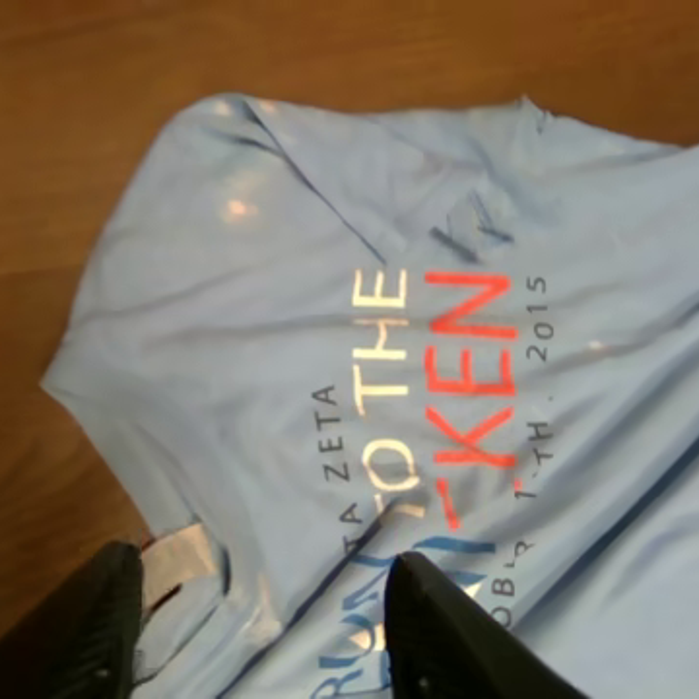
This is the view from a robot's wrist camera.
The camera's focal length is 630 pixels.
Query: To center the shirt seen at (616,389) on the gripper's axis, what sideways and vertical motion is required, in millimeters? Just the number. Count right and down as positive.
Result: 228, 131
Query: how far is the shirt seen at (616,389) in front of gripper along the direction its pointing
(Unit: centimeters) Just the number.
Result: 28.9
